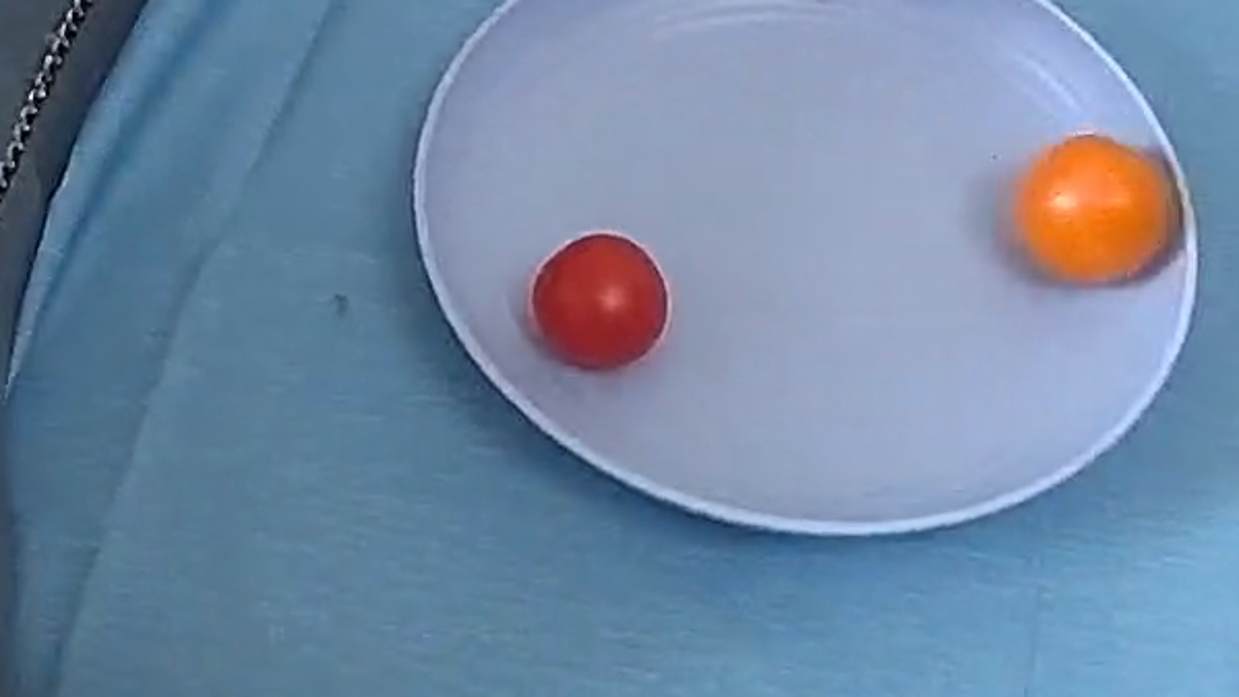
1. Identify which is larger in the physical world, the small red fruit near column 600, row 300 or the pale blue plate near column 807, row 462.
the pale blue plate
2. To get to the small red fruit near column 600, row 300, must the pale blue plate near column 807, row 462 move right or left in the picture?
left
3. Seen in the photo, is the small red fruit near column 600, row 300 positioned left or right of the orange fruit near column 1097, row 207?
left
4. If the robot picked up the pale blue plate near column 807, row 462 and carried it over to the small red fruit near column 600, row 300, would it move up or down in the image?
up
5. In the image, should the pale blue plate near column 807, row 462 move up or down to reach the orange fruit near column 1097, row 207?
up
